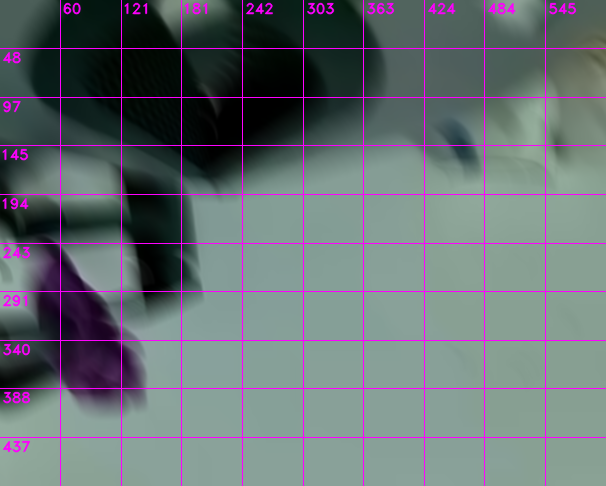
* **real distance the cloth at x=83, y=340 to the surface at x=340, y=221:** 9.5 inches.
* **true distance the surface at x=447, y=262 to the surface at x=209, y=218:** 8.8 inches.
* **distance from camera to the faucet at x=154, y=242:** 9.0 inches.
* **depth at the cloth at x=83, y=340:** 6.8 inches.
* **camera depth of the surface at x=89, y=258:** 12.3 inches.
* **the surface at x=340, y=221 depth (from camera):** 10.7 inches.
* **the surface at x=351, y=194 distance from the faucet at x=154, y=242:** 6.9 inches.
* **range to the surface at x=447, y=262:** 10.3 inches.
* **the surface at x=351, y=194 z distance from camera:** 10.6 inches.
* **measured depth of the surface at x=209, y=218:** 11.3 inches.
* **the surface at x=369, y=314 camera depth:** 10.8 inches.
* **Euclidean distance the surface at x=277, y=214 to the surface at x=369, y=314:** 5.0 inches.
